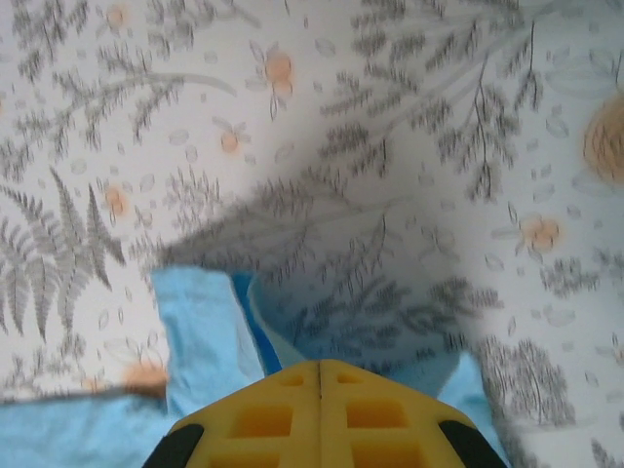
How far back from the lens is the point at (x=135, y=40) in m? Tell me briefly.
I'd say 0.195 m.
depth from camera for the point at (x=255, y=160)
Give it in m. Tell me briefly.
I'd say 0.191 m.
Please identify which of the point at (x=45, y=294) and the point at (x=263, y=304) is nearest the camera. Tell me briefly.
The point at (x=263, y=304).
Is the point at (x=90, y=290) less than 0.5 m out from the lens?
yep
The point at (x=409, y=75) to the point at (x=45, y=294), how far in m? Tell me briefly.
The distance is about 0.247 m.
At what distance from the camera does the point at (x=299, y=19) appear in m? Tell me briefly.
0.175 m, roughly.
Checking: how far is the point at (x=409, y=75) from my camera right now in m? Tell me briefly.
It's roughly 0.168 m from the lens.
